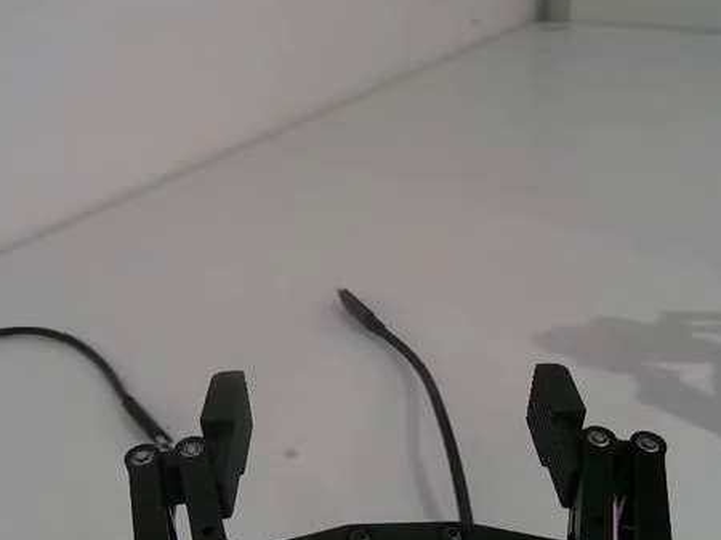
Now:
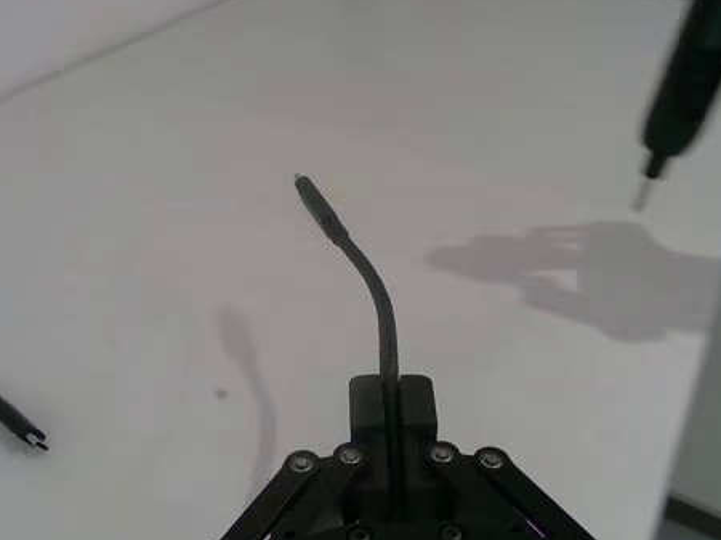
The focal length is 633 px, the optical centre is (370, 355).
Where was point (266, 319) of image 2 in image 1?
[357, 388]
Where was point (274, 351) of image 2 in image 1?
[354, 421]
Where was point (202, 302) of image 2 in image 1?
[302, 364]
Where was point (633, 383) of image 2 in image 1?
out of view
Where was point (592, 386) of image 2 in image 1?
[700, 509]
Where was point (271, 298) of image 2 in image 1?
[367, 367]
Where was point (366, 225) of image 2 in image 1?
[482, 299]
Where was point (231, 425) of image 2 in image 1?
[292, 491]
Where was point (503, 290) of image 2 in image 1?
[618, 382]
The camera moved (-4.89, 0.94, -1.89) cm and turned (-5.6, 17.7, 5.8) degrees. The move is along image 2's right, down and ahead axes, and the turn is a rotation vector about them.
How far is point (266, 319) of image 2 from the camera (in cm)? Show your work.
Match in image 1: (357, 388)
Lens distortion: small
With the camera's turn undone = (357, 388) rotated by (5.6, -17.7, -5.8) degrees = (154, 337)
Shift in x = 154 - 266 = -112 px
Pixels from centre = 154 - 370 = -216 px
Depth = (focal length · move right - pixels from centre · move ahead) / shift = (633 · (-4.89) - (-216) · (-1.89)) / (-112) = (-3095.37 - 408.24) / (-112) = -3503.61 / (-112) = 31.3 cm
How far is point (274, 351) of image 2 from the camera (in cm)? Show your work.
Match in image 1: (354, 421)
Lens distortion: small
With the camera's turn undone = (354, 421) rotated by (5.6, -17.7, -5.8) degrees = (155, 372)
Shift in x = 155 - 274 = -119 px
Pixels from centre = 155 - 370 = -215 px
Depth = (focal length · move right - pixels from centre · move ahead) / shift = (633 · (-4.89) - (-215) · (-1.89)) / (-119) = (-3095.37 - 406.35) / (-119) = -3501.72 / (-119) = 29.4 cm
